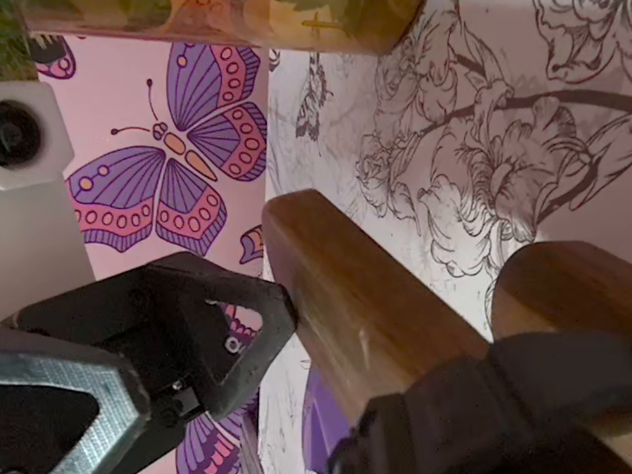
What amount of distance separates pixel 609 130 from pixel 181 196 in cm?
55.5

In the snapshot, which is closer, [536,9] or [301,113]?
[536,9]

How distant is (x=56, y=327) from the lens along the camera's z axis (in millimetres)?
222

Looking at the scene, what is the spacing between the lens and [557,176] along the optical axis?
19.2cm

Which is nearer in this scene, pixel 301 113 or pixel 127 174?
pixel 301 113

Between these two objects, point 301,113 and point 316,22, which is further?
point 301,113

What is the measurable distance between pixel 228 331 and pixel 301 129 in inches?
10.67

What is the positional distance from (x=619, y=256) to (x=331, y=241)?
8.7 centimetres

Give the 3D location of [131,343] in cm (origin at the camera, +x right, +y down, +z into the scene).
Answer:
(-7.1, 4.1, 24.4)

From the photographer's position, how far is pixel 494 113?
22.7 centimetres

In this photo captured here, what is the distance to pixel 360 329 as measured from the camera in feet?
0.44

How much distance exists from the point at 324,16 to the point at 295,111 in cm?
20.3

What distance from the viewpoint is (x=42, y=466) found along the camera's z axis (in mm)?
191

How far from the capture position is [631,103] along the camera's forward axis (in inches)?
6.36

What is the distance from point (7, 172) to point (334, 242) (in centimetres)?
12.0

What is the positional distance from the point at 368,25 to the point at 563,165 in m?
0.14

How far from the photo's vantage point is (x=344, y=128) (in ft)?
1.27

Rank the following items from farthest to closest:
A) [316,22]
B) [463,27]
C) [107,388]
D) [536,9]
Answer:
[316,22] → [463,27] → [536,9] → [107,388]

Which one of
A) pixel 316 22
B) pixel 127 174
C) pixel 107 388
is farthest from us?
pixel 127 174

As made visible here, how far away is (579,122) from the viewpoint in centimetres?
18.2

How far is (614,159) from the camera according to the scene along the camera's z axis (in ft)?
0.55

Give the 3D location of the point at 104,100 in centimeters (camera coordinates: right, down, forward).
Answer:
(-19.9, -11.9, 63.2)

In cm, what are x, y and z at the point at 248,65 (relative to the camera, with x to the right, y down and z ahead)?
(-6.4, -16.4, 65.9)
